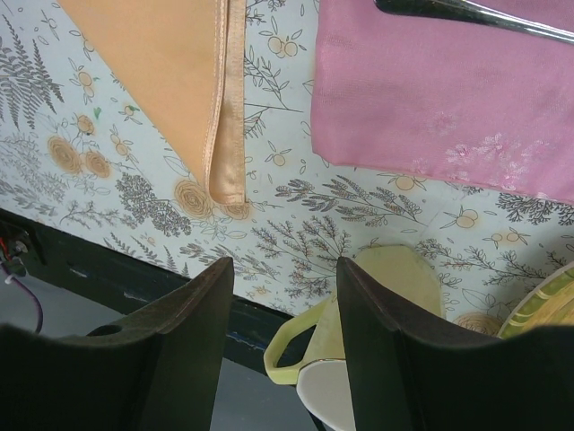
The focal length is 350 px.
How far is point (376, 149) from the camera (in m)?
0.213
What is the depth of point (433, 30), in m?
0.177
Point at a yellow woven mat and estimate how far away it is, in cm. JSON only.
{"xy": [540, 307], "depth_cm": 21.1}
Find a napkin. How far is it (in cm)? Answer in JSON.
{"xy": [161, 63], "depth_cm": 24.3}
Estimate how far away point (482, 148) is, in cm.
19.5
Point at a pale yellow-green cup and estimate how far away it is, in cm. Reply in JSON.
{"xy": [395, 272], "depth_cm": 22.9}
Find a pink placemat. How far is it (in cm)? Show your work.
Position in the image: (448, 99)
Opposite edges: (434, 177), (460, 22)
Apparent span = √((460 - 434)² + (177 - 22)²) = 157 px
Actual span ≈ 8.2 cm
Depth = focal length × actual span / apparent span = 350 × 8.2 / 157 = 18.3 cm
